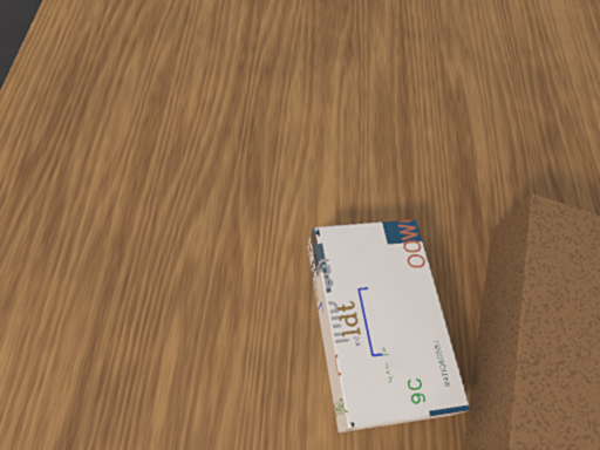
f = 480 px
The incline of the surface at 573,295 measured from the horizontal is 0 deg.
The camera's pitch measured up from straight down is 28 deg.
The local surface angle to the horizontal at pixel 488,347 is 90 deg.
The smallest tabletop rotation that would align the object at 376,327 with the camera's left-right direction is 82 deg.
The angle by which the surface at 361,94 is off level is 0 deg.
